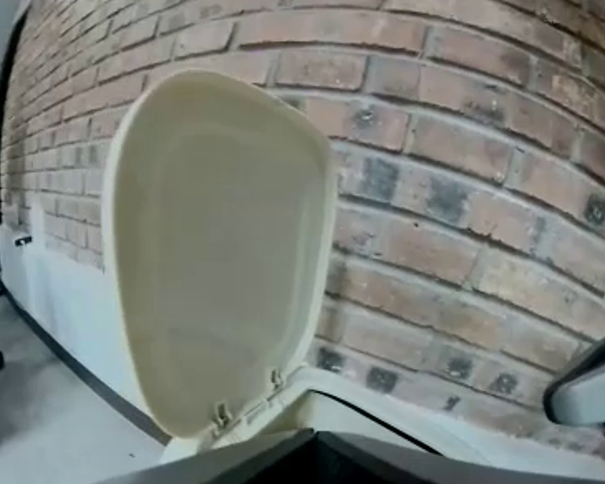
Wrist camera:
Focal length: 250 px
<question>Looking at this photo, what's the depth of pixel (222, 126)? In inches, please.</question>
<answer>5.6 inches</answer>
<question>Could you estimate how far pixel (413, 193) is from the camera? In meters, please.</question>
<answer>0.268 meters</answer>
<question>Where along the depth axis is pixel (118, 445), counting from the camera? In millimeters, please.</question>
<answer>390 millimeters</answer>
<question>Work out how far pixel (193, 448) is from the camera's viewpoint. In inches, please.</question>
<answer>5.0 inches</answer>
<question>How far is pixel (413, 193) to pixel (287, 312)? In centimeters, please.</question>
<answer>18.7 centimeters</answer>
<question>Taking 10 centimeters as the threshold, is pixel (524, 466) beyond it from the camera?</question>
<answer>Yes</answer>
